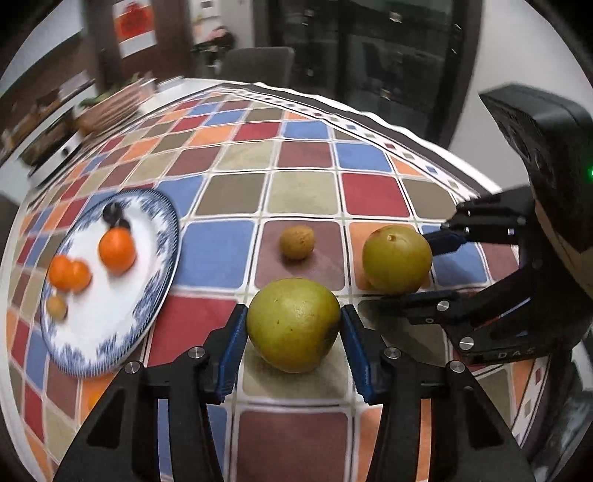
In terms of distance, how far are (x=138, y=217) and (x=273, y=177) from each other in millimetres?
157

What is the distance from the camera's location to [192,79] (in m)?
0.71

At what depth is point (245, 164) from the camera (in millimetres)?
257

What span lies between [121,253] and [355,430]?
223 mm

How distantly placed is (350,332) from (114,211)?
10.15 inches

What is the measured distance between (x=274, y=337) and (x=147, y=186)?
0.880 ft

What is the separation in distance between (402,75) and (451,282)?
4.053 feet

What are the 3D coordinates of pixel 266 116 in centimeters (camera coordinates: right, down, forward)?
(-4.9, -23.8, 34.9)

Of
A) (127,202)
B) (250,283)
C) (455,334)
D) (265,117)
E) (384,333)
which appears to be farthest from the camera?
(265,117)

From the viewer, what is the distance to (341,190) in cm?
22.6

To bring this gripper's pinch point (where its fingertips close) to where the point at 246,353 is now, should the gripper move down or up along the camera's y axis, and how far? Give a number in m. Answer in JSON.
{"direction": "down", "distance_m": 0.032}

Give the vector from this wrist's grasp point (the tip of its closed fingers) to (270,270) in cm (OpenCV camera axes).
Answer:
(-1.8, -2.1, 4.4)

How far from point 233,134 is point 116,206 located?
205 millimetres

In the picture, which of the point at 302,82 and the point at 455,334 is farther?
the point at 302,82

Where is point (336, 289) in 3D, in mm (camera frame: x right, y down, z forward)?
(31, 27, 164)

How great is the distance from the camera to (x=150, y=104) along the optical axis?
536 millimetres

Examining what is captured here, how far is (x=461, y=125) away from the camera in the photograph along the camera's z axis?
2.337 feet

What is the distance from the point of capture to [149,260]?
175mm

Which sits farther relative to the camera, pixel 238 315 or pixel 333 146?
pixel 333 146

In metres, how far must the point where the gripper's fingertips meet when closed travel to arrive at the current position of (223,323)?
0.06

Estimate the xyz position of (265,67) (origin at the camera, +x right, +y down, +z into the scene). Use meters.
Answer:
(-0.088, -0.572, 0.530)

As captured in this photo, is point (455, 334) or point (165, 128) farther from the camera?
point (165, 128)

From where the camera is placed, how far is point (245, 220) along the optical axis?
0.20 metres

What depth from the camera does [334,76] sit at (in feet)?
3.81

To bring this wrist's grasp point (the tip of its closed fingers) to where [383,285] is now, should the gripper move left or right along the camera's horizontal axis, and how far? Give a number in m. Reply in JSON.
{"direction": "right", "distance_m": 0.056}

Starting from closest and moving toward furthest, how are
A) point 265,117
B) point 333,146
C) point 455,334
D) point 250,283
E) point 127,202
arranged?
point 455,334 < point 250,283 < point 127,202 < point 333,146 < point 265,117

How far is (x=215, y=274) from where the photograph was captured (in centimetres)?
17.2
